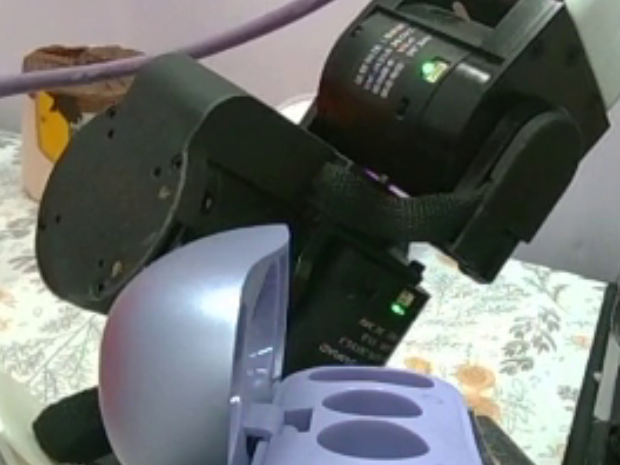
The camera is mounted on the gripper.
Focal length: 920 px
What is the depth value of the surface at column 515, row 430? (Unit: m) 0.566 m
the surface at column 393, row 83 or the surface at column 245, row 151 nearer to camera the surface at column 245, row 151
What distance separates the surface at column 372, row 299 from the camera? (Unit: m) 0.277 m
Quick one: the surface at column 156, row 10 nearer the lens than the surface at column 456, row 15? nope
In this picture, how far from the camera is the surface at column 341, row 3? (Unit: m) 0.806 m
